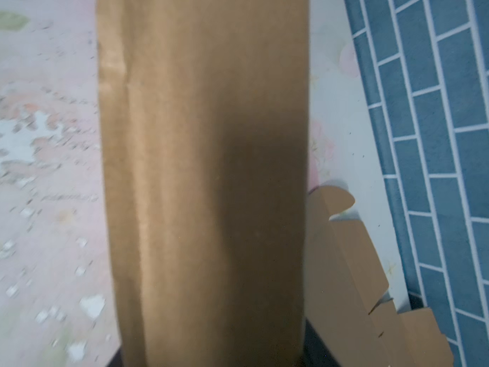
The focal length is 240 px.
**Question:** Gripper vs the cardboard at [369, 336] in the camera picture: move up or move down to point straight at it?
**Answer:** Down

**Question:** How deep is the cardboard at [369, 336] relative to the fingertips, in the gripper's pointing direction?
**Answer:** ~6 inches

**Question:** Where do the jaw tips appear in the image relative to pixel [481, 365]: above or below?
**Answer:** Above

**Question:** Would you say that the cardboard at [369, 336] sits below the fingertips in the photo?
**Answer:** Yes

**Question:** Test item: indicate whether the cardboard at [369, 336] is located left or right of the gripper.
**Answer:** Right

